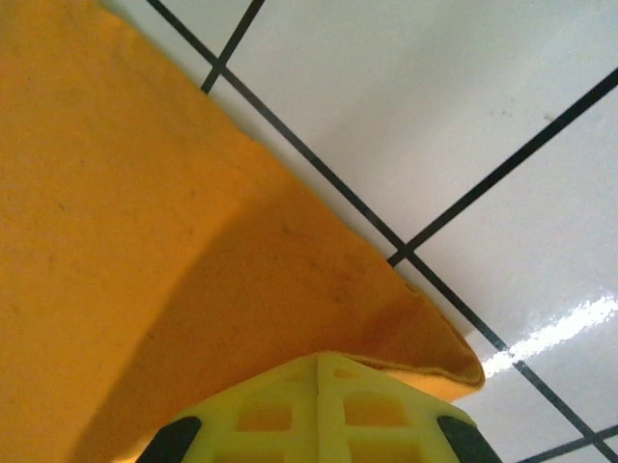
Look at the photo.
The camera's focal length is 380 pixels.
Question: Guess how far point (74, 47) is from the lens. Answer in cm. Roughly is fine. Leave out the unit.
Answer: 17

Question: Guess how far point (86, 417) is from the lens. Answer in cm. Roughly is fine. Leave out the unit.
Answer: 27

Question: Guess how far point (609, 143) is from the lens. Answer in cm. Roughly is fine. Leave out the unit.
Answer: 11

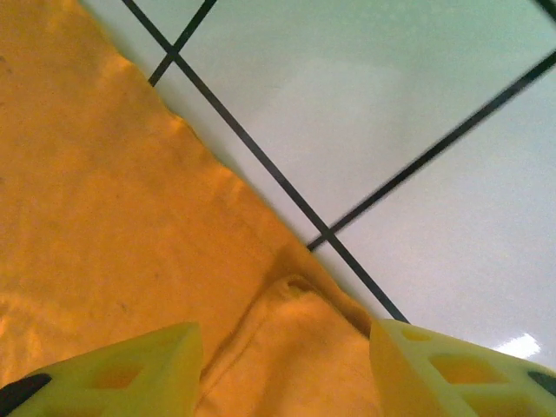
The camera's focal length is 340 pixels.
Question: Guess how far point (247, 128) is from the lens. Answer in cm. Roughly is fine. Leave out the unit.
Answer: 14

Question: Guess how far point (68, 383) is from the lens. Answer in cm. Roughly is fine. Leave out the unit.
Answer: 6

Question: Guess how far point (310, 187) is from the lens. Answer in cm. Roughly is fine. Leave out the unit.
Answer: 14

